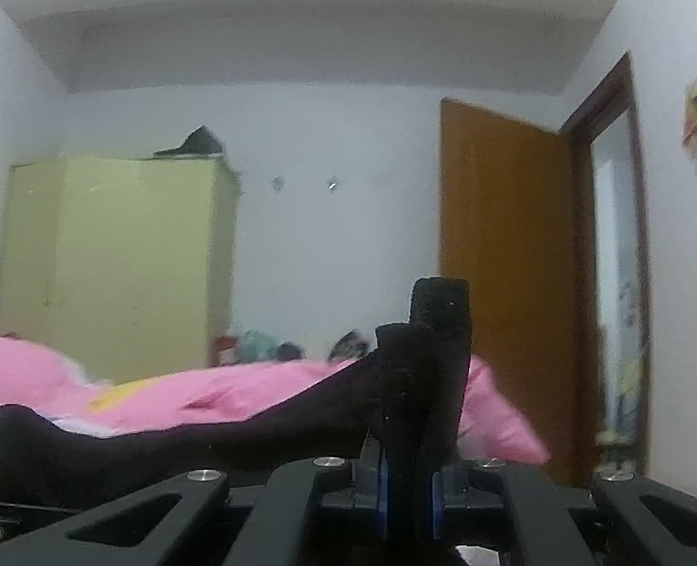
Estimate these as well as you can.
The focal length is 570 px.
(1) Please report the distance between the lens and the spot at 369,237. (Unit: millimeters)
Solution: 2691 millimeters.
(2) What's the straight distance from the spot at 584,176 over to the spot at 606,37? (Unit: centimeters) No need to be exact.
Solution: 76 centimeters.
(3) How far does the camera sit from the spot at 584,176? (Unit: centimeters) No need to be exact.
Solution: 268 centimeters.
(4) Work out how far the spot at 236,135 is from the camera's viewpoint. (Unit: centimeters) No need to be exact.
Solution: 279 centimeters.
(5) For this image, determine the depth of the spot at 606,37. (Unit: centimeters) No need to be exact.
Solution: 215 centimeters.
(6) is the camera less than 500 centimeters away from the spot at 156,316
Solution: Yes.
